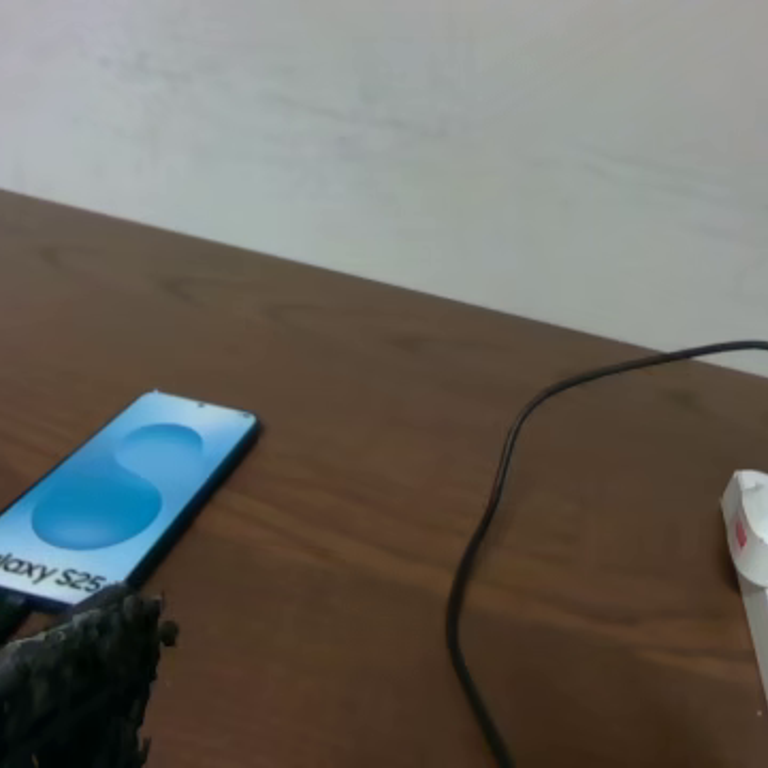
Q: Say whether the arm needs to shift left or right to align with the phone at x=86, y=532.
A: Going by the photo, left.
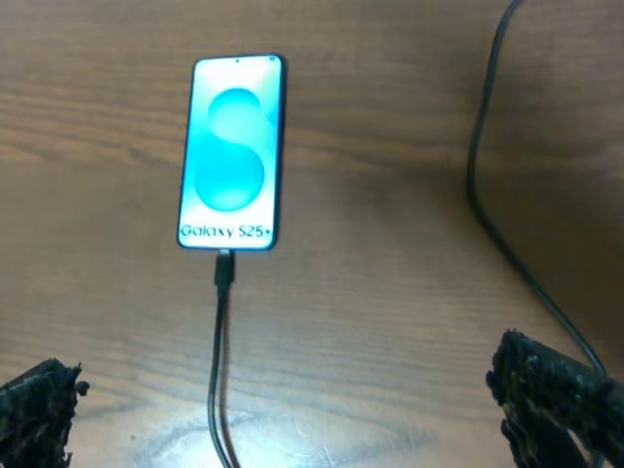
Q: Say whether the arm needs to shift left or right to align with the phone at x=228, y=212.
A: Going by the photo, left.
